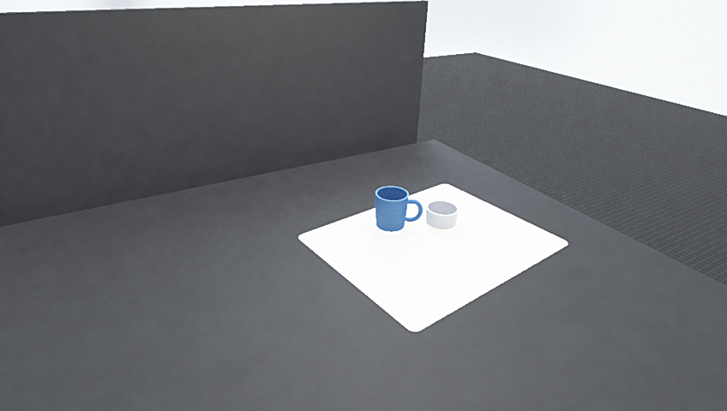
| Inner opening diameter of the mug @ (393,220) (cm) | 6.5 |
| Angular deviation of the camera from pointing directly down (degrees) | 62 |
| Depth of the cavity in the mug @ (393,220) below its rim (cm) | 7.1 |
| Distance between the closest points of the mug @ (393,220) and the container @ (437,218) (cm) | 2.0 |
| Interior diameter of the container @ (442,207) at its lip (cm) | 6.6 |
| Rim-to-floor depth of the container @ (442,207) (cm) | 3.4 |
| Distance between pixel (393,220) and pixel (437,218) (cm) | 9.9 |
